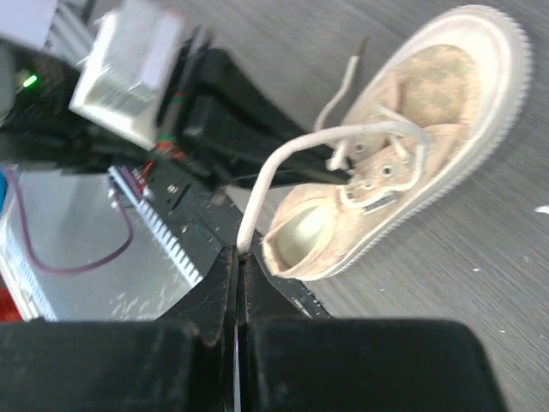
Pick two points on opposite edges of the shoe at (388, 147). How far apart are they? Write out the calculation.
True span ~ 9.6 cm
Edge pixels: (352, 105), (433, 201)
Apparent span = sqrt((433 - 352)**2 + (201 - 105)**2) = 126 px
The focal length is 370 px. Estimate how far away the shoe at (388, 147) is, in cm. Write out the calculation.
Depth = focal length * true span / apparent span = 370 * 9.6 / 126 = 28.2 cm
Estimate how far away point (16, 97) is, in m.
0.18
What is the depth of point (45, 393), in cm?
3.1
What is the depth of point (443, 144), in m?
0.25
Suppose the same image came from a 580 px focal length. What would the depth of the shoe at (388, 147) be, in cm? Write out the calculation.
Depth = focal length * true span / apparent span = 580 * 9.6 / 126 = 44.2 cm
